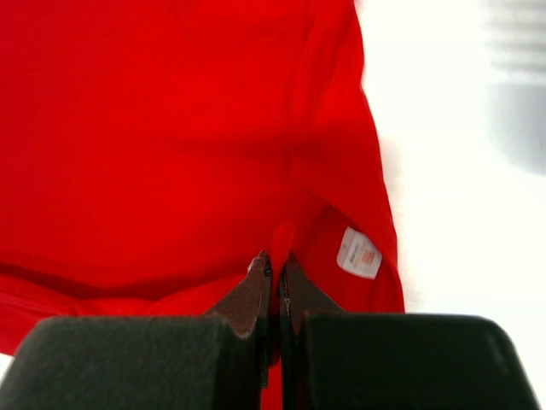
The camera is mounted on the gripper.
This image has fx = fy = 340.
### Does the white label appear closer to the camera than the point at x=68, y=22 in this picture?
yes

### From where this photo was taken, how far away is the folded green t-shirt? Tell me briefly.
I can't answer that: there isn't a folded green t-shirt in the photo.

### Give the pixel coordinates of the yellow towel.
No yellow towel in view, so I can't say.

